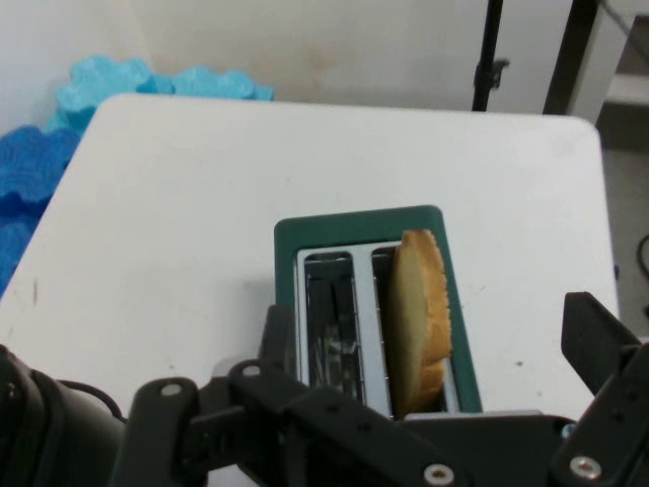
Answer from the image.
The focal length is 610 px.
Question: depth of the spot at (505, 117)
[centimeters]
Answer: Roughly 70.4 cm.

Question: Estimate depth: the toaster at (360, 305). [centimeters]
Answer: Roughly 40.9 cm.

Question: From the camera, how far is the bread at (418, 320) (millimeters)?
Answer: Roughly 367 mm.

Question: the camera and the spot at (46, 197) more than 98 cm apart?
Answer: No.

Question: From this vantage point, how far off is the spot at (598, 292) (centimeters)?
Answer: Roughly 57.3 cm.

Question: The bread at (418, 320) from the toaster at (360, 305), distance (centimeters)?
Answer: Roughly 5.3 cm.

